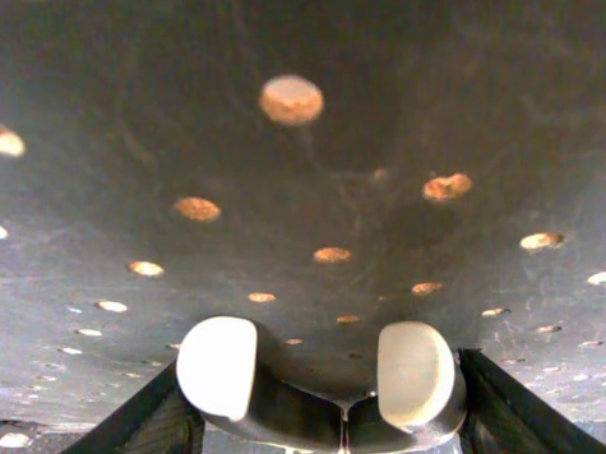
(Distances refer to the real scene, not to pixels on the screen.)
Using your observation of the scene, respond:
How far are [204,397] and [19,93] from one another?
0.05 m

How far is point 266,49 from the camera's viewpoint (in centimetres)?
2.8

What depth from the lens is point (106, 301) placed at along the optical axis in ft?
0.23

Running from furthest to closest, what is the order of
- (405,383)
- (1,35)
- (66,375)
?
(66,375)
(405,383)
(1,35)

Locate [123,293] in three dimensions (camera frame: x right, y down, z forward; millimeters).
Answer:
(-28, 10, 65)

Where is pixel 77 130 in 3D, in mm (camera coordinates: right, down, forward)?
(-18, -8, 34)

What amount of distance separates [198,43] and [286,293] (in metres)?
0.04

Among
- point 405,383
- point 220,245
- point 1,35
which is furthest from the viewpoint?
point 405,383

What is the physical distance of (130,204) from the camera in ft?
0.14

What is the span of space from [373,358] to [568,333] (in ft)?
0.14

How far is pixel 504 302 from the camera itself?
6.5cm

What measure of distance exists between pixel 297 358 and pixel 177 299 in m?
0.04

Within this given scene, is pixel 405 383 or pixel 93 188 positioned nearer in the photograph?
pixel 93 188

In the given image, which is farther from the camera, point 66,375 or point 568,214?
point 66,375

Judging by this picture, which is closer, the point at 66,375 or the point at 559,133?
the point at 559,133

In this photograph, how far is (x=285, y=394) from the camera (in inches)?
3.07

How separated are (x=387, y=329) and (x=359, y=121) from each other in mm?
51

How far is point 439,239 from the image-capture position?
0.156 ft

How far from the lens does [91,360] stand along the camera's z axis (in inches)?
4.12

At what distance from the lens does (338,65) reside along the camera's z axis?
0.03m

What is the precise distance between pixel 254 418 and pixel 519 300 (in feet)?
0.16

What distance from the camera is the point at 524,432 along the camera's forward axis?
2.52 inches

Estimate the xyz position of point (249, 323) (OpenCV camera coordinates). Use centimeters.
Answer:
(-0.9, 1.7, 7.3)
